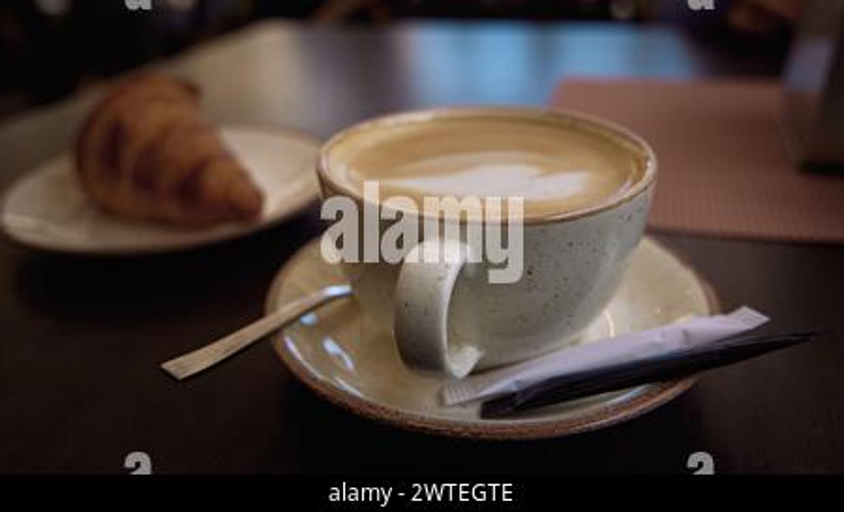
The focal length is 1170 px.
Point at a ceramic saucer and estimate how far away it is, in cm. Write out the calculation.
Position in the image: (417, 400)
Edge pixels: (282, 359), (713, 310)
Size in pixels = √((713 - 282)² + (359 - 310)²) = 434 px
Real size ≈ 14.4 cm
Distance from the camera = focal length × real size / size in pixels = 1170 × 14.4 / 434 = 38.8 cm
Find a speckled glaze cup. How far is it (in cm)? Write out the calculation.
Position in the image: (516, 310)
Edge pixels: (370, 317), (648, 209)
Size in pixels = √((648 - 370)² + (317 - 209)²) = 298 px
Real size ≈ 9.4 cm
Distance from the camera = focal length × real size / size in pixels = 1170 × 9.4 / 298 = 36.9 cm
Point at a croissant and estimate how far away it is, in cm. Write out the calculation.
Position in the image: (162, 158)
Edge pixels: (92, 113), (256, 216)
Size in pixels = √((256 - 92)² + (216 - 113)²) = 194 px
Real size ≈ 9.0 cm
Distance from the camera = focal length × real size / size in pixels = 1170 × 9.0 / 194 = 54.3 cm
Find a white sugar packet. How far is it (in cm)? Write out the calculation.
Position in the image: (601, 355)
Edge pixels: (443, 392), (766, 317)
Size in pixels = √((766 - 443)² + (392 - 317)²) = 332 px
Real size ≈ 10.4 cm
Distance from the camera = focal length × real size / size in pixels = 1170 × 10.4 / 332 = 36.7 cm
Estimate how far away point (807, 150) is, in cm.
55.0
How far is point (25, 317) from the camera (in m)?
0.449
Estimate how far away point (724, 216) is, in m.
0.507
